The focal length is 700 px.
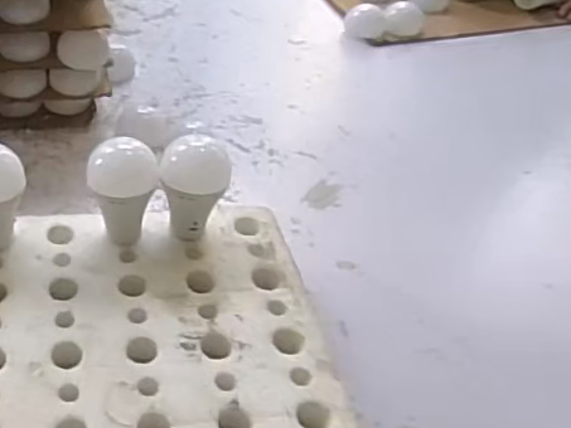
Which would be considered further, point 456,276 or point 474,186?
point 474,186

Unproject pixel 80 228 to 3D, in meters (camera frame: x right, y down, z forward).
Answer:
(-0.200, 0.015, 0.661)

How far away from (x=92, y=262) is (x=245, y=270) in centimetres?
14.2

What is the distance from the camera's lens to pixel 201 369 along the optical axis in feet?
1.870

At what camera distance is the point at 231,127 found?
0.949 meters

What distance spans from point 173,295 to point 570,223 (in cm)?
53.3

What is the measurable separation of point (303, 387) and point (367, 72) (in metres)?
0.673

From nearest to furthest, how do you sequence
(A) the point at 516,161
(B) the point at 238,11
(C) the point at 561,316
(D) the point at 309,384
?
(D) the point at 309,384
(C) the point at 561,316
(A) the point at 516,161
(B) the point at 238,11

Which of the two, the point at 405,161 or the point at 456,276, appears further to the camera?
the point at 405,161

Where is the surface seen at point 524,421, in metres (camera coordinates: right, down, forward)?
(0.201, 0.181, 0.688)

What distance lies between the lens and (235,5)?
4.082ft

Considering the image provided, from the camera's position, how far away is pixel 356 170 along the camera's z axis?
0.934 m

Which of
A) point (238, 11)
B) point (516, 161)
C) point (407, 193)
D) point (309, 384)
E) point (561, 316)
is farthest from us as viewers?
point (238, 11)

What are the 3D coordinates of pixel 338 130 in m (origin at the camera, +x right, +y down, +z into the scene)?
(0.066, -0.116, 1.003)

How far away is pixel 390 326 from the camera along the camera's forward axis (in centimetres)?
75.1

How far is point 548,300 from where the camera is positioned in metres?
0.824

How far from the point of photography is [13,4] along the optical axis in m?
0.782

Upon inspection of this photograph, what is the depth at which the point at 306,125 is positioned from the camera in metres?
0.994

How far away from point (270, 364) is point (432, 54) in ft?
2.579

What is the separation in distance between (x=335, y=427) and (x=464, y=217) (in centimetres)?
42.3

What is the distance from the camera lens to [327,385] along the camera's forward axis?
1.932ft

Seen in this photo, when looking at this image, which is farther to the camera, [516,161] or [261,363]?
[516,161]

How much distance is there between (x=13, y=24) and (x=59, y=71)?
84 mm
